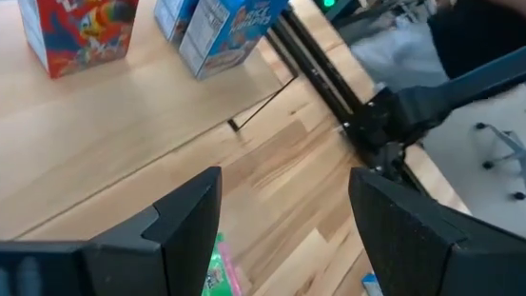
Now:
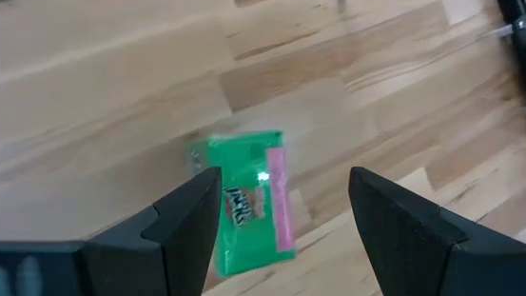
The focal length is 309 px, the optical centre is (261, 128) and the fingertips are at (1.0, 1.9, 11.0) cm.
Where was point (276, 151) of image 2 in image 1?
[221, 244]
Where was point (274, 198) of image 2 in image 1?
[226, 270]
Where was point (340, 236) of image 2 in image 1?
[273, 292]
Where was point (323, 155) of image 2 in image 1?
[249, 238]
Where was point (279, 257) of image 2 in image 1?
out of view
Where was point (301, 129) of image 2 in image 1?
[231, 224]
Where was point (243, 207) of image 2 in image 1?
[211, 278]
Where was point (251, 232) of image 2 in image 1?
[218, 289]
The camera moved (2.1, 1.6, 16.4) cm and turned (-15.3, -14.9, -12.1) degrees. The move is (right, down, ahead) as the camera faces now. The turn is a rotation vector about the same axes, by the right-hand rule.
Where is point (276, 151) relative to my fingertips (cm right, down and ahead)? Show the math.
Match in image 1: (221, 244)
Lens distortion: small
Without the rotation = (221, 244) rotated by (15.3, 14.9, 12.1) degrees = (288, 154)
Disparity in x = 288 - 276 = 12 px
Pixels from centre = 288 - 261 = 27 px
Depth = (focal length * move right - pixels from centre * move ahead) / disparity = (309 * 2.1 - 27 * 16.4) / 12 = (648.9 - 442.8) / 12 = 206.1 / 12 = 17.2 cm
Right of the camera = (x - centre x) * depth / focal length = (276 - 261) * 17.2 / 309 = 0.8 cm
Down from the camera = (y - centre y) * depth / focal length = (151 - 128) * 17.2 / 309 = 1.3 cm
Offset = (right, down, depth) - fingertips = (0.8, 1.3, 17.2) - (1.0, 1.9, 11.0) = (-0.2, -0.6, 6.2) cm
Would the fingertips close on that exact spot? no
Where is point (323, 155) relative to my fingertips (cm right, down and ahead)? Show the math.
Match in image 1: (249, 238)
Lens distortion: small
Without the rotation = (249, 238) rotated by (15.3, 14.9, 12.1) degrees = (315, 156)
Disparity in x = 315 - 323 = -8 px, too small to triangulate
Estimated depth ~ 30.6 cm
Right of the camera = (x - centre x) * depth / focal length = (323 - 261) * 30.6 / 309 = 6.1 cm
Down from the camera = (y - centre y) * depth / focal length = (155 - 128) * 30.6 / 309 = 2.7 cm
Offset = (right, down, depth) - fingertips = (6.1, 2.7, 30.6) - (1.0, 1.9, 11.0) = (5.1, 0.8, 19.6) cm
Would the fingertips close on that exact spot? no
